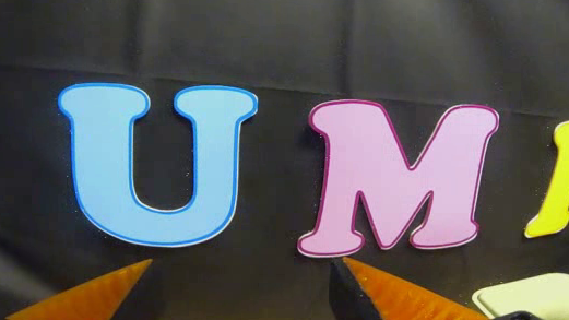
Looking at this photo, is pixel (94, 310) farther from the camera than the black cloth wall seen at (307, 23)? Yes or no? no
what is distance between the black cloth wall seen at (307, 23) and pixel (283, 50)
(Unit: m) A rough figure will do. about 0.06 m
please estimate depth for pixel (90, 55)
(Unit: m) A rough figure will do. about 0.47 m
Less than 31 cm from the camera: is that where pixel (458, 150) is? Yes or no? no
